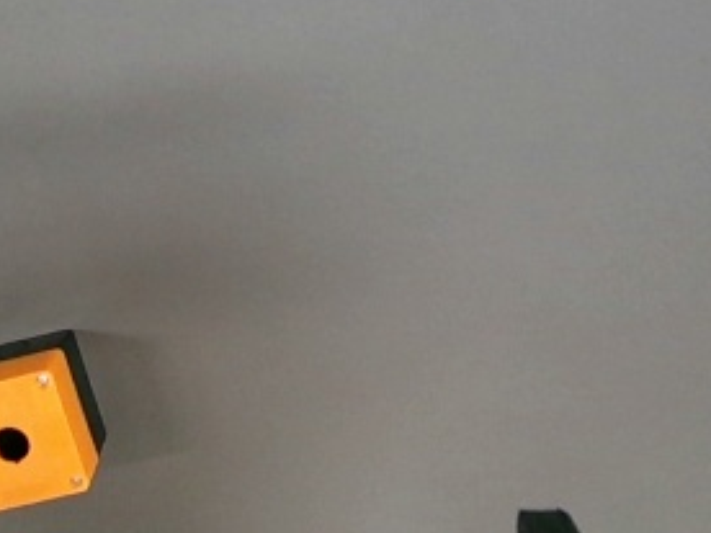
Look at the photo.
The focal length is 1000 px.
### what is distance of the spot at pixel x=606, y=359 to the camera
Tell me briefly.
64.0 centimeters or so.

### camera to the spot at pixel x=403, y=148 distance pls
Tell me briefly.
Depth: 58.8 centimeters.

### What's the camera depth reading for the spot at pixel x=565, y=119? Tell me briefly.
Approximately 58.9 centimeters.

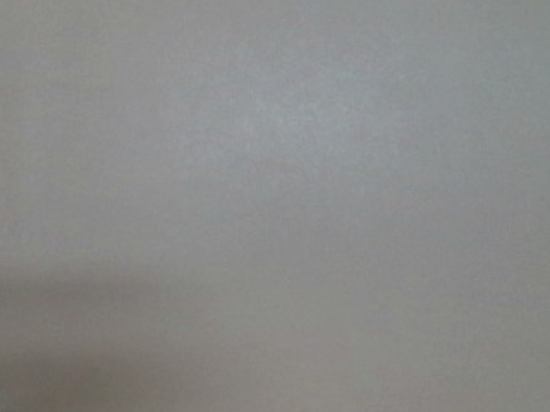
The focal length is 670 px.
### what is distance of the spot at pixel x=348, y=409 to the camera
Tell me briefly.
60.9 centimeters or so.

### camera to the spot at pixel x=128, y=239 distance pls
Tell me briefly.
Depth: 57.4 centimeters.

### What's the camera depth reading for the spot at pixel x=250, y=354? Tell me briefly.
Approximately 59.4 centimeters.

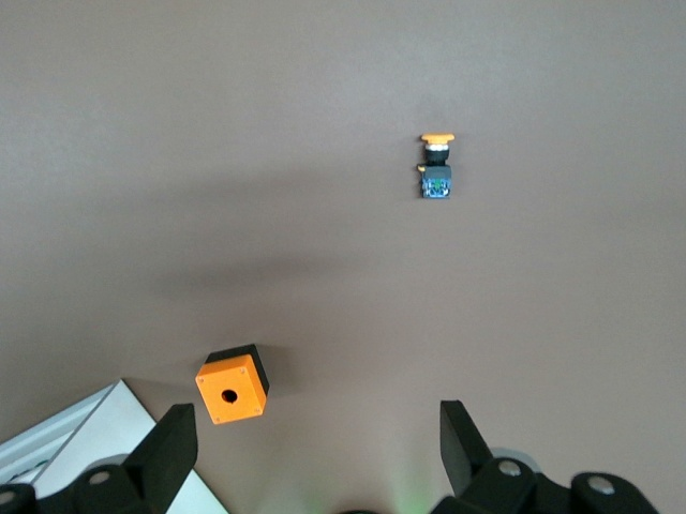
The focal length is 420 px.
### what is distance of the spot at pixel x=261, y=306 to the camera
Tell me briefly.
58.5 centimeters or so.

### camera to the spot at pixel x=453, y=193 distance pls
Tell me briefly.
Depth: 53.9 centimeters.

### What's the camera depth reading for the spot at pixel x=413, y=69? Tell me briefly.
Approximately 49.3 centimeters.

